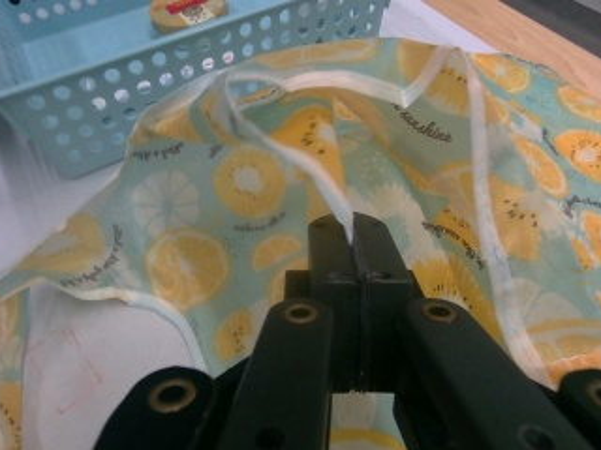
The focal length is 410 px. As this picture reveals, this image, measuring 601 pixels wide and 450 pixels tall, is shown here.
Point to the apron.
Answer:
(305, 188)

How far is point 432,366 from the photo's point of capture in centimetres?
6.0

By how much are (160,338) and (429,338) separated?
0.192 m

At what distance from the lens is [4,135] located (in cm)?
31.7

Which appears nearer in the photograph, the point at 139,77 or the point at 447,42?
the point at 139,77

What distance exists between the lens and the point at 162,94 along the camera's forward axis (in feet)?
0.895

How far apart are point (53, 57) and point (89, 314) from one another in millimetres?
257

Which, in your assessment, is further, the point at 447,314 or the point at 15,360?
the point at 15,360

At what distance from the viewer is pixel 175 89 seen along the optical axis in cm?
27.4

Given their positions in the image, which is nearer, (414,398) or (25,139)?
(414,398)

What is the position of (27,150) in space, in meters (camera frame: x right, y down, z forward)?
(-0.204, -0.056, 0.307)

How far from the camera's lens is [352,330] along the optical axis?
0.082 metres

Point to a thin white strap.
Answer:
(333, 184)

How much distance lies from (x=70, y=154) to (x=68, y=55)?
0.490ft

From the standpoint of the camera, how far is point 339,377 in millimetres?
81

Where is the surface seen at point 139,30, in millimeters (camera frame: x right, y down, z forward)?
(-152, -184, 386)

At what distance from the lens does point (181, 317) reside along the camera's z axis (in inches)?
8.94

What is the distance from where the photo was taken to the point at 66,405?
8.17 inches

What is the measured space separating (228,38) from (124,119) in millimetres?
87
